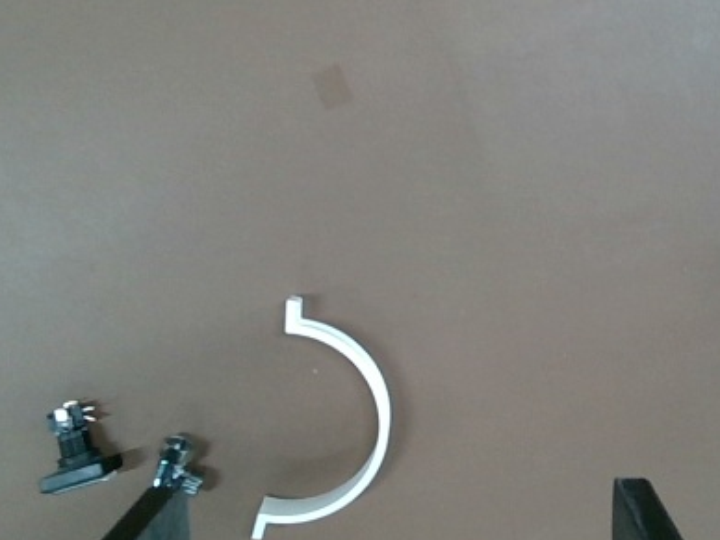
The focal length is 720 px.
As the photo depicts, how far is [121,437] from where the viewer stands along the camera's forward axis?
2.013 ft

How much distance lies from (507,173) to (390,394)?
20.0 cm

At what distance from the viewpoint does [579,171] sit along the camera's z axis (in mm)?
548

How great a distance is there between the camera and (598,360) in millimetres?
567

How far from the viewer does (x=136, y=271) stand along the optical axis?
1.947ft

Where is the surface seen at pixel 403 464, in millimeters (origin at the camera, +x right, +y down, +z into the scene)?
(37, 158, 594)

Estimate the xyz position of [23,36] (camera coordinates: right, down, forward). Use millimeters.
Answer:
(-257, -181, 576)

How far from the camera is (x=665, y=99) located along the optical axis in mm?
533

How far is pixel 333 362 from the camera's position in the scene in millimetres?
588

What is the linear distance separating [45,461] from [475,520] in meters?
0.352

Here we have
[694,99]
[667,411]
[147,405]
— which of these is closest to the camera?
[694,99]

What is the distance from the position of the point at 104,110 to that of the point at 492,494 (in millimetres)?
434

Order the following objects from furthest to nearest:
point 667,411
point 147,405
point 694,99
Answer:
point 147,405 > point 667,411 > point 694,99

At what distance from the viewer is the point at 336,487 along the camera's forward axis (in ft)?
1.975

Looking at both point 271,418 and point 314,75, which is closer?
point 314,75

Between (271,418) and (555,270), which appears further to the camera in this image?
(271,418)

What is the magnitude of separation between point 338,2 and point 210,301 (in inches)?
10.02

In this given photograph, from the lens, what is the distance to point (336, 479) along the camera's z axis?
601mm

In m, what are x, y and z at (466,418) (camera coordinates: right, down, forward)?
(0.087, 0.120, 0.584)

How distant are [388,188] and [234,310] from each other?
0.156 metres

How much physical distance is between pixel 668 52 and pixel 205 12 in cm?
36.1

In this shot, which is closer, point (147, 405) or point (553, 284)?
point (553, 284)

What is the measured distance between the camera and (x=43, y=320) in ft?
1.989
